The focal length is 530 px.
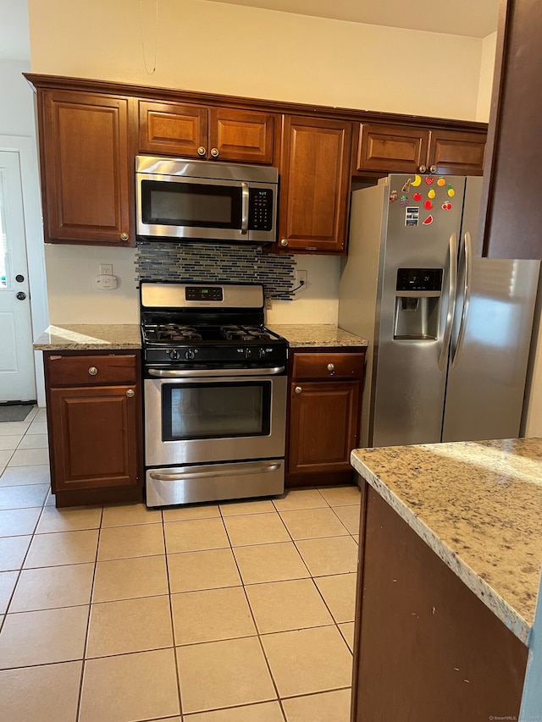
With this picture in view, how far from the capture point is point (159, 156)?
2.83 meters

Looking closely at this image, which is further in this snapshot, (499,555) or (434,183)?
(434,183)

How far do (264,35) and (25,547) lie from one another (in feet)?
10.0

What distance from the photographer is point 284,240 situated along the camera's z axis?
3053mm

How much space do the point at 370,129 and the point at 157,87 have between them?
1205mm

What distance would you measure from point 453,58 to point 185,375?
2.67m

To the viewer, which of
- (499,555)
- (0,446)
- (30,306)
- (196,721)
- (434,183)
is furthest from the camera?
(30,306)

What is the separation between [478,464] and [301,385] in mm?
1784

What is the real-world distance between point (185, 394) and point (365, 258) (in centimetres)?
126

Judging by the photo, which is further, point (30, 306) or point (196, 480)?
point (30, 306)

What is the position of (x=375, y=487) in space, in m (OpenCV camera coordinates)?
(0.22, 0.27, 1.13)

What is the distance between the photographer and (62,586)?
2.18 meters

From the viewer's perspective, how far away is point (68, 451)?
271cm

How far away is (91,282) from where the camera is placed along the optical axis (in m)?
3.15

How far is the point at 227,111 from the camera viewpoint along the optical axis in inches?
112

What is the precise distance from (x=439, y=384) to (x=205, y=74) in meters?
2.24

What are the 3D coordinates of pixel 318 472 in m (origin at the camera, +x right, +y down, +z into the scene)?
(0.28, 0.66, 3.13)

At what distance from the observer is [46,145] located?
105 inches

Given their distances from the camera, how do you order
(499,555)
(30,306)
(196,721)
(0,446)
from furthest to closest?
1. (30,306)
2. (0,446)
3. (196,721)
4. (499,555)

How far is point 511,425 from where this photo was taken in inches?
122

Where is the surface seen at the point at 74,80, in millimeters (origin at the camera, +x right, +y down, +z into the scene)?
(-983, -1400, 2637)

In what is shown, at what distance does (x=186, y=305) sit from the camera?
318cm

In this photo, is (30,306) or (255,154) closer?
(255,154)
